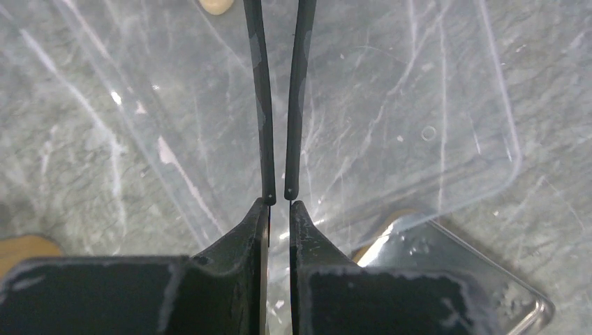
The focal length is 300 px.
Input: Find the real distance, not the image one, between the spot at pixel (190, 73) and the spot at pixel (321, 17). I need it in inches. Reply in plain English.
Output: Taking depth into account, the spot at pixel (190, 73) and the spot at pixel (321, 17) are 3.9 inches apart.
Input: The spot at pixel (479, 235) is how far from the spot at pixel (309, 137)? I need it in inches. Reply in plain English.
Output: Measured in 3D, the distance from the spot at pixel (309, 137) to the spot at pixel (479, 235) is 6.7 inches.
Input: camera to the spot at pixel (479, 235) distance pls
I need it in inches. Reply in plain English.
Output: Measured from the camera, the spot at pixel (479, 235) is 10.0 inches away.
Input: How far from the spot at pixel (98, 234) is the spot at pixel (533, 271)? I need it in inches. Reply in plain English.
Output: The 3D distance between the spot at pixel (533, 271) and the spot at pixel (98, 234) comes to 14.9 inches.
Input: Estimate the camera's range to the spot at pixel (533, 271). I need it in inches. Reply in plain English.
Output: From the viewpoint of this photo, the spot at pixel (533, 271) is 10.5 inches away.
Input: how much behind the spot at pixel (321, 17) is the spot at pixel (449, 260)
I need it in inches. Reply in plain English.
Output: The camera's distance to the spot at pixel (449, 260) is greater than its distance to the spot at pixel (321, 17) by 2.2 inches.
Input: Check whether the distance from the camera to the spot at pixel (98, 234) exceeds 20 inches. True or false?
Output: False.
